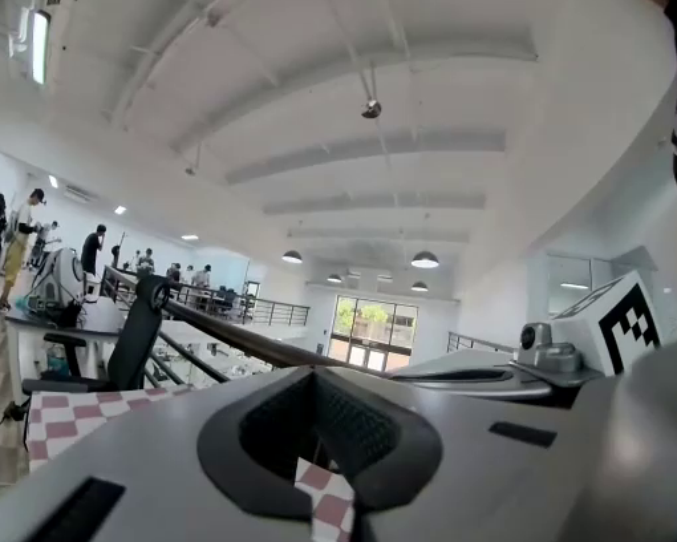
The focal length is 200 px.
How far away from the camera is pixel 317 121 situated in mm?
2607

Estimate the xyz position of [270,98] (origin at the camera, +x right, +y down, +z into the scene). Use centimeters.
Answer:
(-83.6, -230.3, 206.9)

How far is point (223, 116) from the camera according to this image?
2362mm

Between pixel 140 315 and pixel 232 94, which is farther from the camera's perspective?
pixel 232 94

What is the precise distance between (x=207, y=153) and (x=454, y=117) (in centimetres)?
445.2

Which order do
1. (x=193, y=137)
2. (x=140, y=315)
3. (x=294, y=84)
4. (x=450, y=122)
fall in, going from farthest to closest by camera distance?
(x=193, y=137), (x=450, y=122), (x=294, y=84), (x=140, y=315)

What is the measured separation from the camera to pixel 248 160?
3.61 m

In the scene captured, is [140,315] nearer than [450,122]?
Yes

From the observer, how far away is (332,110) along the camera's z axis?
2386 mm

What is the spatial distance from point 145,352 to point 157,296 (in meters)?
0.27

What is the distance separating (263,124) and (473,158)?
3382mm

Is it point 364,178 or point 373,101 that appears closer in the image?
point 373,101

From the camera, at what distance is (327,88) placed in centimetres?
188.2

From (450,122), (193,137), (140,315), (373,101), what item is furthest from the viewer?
(193,137)

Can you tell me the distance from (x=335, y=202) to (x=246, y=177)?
2.17m

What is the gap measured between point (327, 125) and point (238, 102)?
1377 mm

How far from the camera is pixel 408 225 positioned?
4.91 m

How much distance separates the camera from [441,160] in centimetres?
290.3

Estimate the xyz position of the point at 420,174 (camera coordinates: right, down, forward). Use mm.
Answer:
(1520, -1741, 3390)

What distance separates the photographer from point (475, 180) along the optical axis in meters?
3.13

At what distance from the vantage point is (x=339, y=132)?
2.79 metres

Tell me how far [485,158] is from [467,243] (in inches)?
112.47

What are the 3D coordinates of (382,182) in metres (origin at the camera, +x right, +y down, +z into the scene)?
(0.924, -1.776, 3.863)
